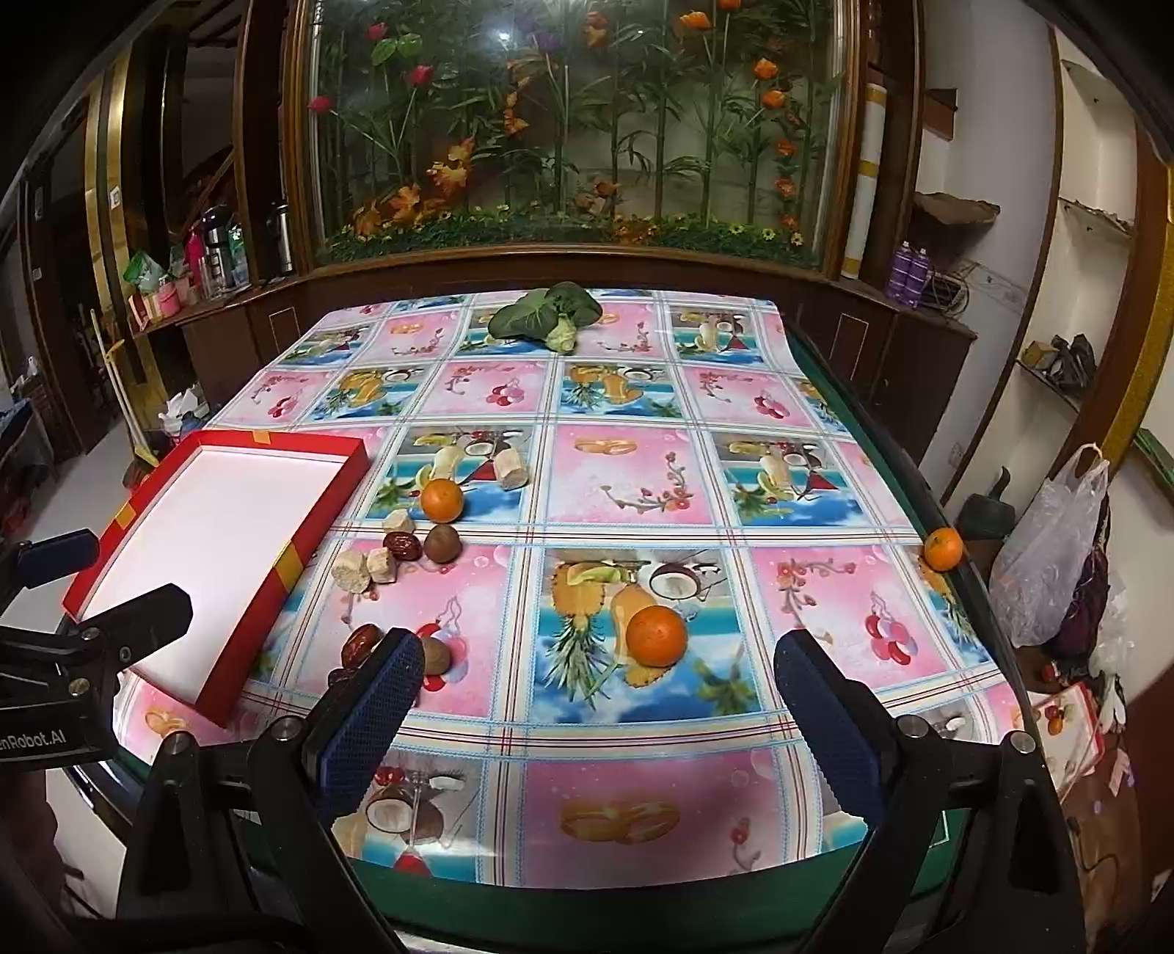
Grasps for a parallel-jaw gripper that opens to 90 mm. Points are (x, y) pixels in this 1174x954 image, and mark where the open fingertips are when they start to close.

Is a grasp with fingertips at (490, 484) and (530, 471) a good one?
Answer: Yes

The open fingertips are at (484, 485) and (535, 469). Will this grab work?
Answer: Yes

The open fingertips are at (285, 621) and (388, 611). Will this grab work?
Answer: No

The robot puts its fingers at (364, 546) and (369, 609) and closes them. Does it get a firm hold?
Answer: Yes

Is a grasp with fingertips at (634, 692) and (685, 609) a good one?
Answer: Yes

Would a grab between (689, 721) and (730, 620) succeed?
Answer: No

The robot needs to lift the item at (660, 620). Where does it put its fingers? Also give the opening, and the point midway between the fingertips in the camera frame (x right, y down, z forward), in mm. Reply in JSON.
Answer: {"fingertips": [[607, 632], [701, 657]], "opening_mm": 55, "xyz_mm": [32, 79, 242]}

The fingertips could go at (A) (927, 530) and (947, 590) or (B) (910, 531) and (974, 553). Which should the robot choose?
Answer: A

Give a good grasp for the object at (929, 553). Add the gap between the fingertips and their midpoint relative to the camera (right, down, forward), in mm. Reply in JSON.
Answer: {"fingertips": [[914, 537], [960, 578]], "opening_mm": 56, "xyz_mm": [279, 45, 293]}

